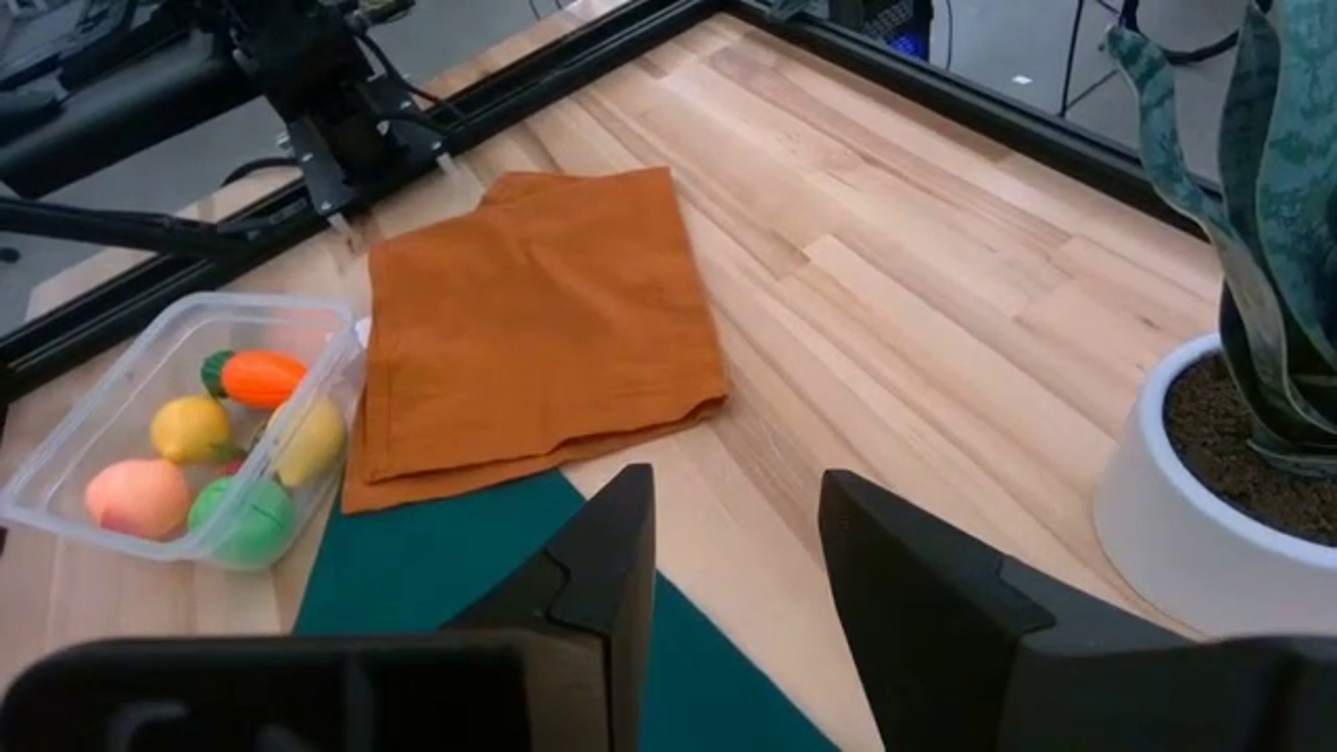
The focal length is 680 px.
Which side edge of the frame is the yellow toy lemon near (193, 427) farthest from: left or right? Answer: Right
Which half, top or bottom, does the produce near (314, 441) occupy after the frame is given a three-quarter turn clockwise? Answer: Bottom
